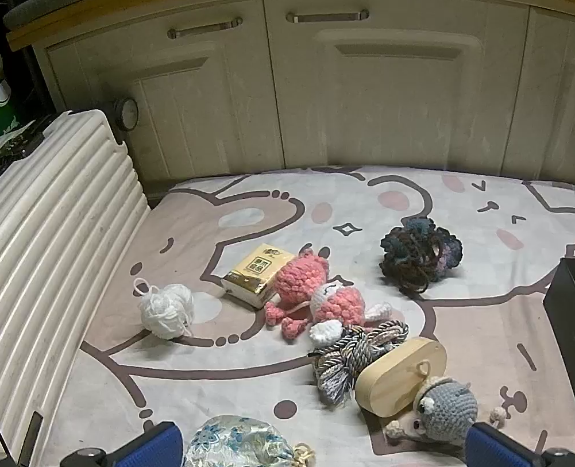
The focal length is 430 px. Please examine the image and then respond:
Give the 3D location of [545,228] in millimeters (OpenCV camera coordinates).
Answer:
(364, -23, 538)

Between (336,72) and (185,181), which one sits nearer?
(336,72)

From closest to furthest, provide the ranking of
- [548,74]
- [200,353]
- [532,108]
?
[200,353] → [548,74] → [532,108]

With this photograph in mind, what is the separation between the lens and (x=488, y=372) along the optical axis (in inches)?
14.53

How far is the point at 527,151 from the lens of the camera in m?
0.603

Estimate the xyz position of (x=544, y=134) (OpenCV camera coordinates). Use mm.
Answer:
(391, -176, 576)

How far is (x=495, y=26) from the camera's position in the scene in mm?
488

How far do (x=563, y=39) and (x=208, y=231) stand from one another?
0.578 meters

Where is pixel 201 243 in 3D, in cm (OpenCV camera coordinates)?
(-11.8, 1.2, 58.6)

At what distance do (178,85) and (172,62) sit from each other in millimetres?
38

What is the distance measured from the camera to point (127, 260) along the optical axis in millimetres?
592

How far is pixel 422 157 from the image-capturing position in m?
0.650

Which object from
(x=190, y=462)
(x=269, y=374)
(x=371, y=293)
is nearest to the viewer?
(x=190, y=462)

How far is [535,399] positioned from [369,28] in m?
0.491

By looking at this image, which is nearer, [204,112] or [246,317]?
[246,317]

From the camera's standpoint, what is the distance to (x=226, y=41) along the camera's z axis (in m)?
0.564

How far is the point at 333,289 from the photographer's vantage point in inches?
16.36

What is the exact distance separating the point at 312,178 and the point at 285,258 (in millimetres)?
208

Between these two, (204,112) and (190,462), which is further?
(204,112)

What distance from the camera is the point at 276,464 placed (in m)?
0.298

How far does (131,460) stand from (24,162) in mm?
499

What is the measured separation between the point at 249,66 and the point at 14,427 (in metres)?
0.542

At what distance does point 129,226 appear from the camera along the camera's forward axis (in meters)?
0.630
